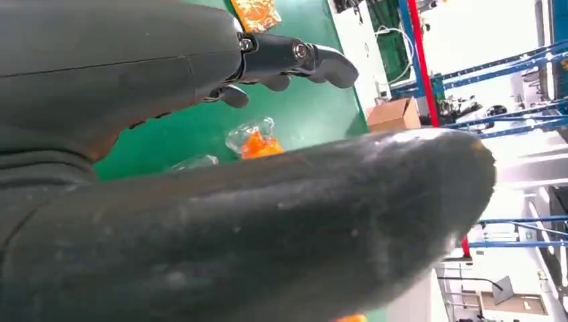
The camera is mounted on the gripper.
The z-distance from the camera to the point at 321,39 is 70.9 centimetres.
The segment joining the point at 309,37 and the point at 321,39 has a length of 6.9 centimetres.
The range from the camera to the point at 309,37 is 65.1 centimetres.
